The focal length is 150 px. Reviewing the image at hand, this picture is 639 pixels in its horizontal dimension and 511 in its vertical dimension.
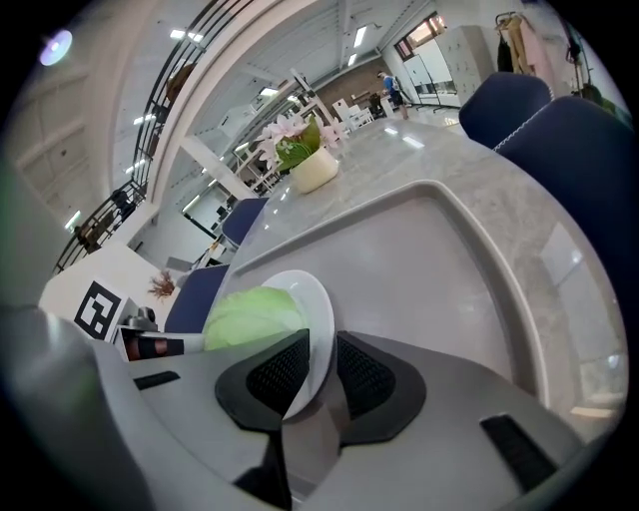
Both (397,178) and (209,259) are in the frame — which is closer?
(397,178)

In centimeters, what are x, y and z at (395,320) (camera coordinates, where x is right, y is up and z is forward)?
(5.5, -4.5, 10.0)

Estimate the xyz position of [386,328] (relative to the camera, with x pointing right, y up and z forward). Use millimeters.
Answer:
(48, -51, 101)

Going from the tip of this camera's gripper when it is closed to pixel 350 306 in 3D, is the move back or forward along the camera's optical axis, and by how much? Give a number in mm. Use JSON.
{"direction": "forward", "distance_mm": 22}

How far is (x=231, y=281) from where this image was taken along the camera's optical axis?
0.977 feet

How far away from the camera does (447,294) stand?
0.283ft

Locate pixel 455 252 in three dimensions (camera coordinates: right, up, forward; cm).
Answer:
(10.5, 0.6, 9.6)

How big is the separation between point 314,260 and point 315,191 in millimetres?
266

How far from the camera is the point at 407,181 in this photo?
0.632ft

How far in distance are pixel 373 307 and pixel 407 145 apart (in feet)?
1.158

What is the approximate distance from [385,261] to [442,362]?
92 mm

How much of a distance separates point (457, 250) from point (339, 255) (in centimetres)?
11.5

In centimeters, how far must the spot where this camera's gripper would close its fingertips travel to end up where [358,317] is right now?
4.0

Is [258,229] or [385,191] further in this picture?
[258,229]

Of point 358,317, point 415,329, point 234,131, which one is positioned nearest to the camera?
point 415,329

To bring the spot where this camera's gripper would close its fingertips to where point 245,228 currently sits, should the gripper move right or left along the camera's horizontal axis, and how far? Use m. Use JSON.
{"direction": "left", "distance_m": 0.347}

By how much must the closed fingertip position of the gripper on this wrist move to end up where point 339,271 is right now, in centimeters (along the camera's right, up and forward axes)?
(2.6, 4.0, 5.1)

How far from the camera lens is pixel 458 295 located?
0.265 ft

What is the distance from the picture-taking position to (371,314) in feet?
0.373

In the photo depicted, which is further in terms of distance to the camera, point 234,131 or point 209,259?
point 234,131

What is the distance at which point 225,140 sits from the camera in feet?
9.249

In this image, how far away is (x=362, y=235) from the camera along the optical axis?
0.166m

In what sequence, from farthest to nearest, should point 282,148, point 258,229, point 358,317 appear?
1. point 258,229
2. point 282,148
3. point 358,317

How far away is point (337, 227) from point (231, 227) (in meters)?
0.633

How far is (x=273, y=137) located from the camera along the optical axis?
0.897ft

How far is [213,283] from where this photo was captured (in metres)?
0.485

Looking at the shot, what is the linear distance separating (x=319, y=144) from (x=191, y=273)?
24.37 inches
